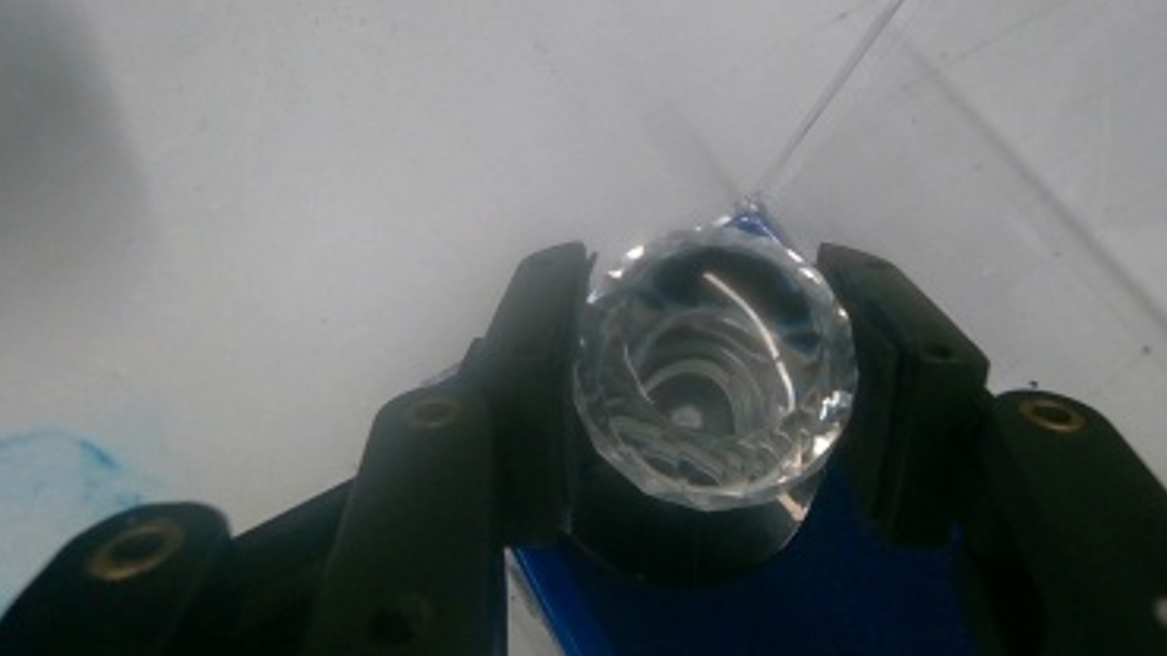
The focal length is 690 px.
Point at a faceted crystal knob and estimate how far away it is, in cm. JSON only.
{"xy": [727, 304], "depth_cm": 9.3}
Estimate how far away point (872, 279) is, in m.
0.094
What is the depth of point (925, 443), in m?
0.077
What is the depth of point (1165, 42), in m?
0.201
